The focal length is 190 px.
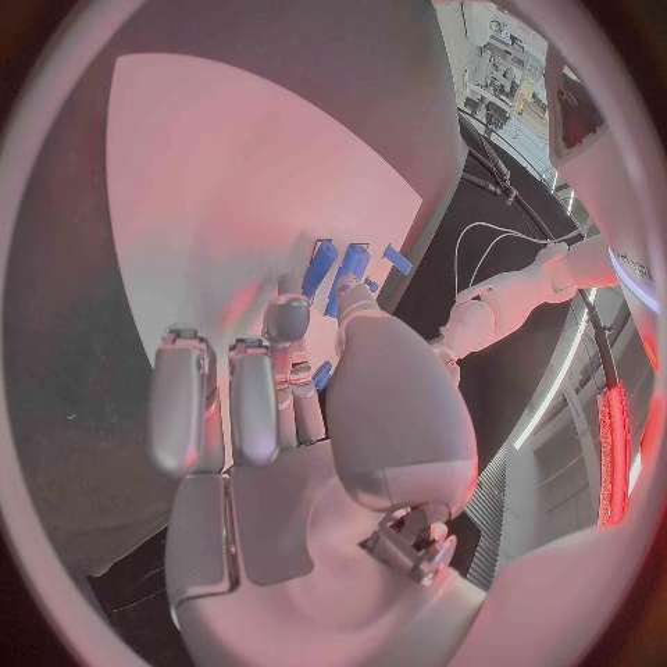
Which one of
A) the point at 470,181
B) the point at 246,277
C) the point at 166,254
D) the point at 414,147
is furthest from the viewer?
the point at 470,181

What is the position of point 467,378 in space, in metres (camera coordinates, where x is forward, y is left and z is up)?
(0.807, -0.731, -0.188)

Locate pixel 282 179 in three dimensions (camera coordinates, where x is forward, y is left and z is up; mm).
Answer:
(89, 24, 68)

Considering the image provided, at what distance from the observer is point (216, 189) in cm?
6.6

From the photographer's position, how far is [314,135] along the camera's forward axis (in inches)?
3.33

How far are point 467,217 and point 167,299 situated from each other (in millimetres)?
810

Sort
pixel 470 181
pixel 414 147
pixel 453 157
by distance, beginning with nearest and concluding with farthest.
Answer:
pixel 414 147 → pixel 453 157 → pixel 470 181

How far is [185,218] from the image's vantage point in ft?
0.205

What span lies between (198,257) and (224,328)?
47 millimetres

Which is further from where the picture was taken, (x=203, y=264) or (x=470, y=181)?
(x=470, y=181)

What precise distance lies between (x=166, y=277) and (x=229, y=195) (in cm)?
4.3

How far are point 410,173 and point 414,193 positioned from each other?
0.173 feet

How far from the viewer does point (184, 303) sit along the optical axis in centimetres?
8.2

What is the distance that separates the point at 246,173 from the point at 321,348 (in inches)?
9.25

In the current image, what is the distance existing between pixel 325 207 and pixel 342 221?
2.8 centimetres

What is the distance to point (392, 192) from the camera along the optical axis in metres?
0.186

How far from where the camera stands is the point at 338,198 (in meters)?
0.129

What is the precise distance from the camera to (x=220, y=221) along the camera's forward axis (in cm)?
7.6

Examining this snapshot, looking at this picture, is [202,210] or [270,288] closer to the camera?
[202,210]

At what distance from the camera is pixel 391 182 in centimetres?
17.2

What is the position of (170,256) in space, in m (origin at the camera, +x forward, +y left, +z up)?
(0.065, 0.071, 0.028)

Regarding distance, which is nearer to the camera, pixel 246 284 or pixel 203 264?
pixel 203 264

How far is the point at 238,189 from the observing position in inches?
2.92
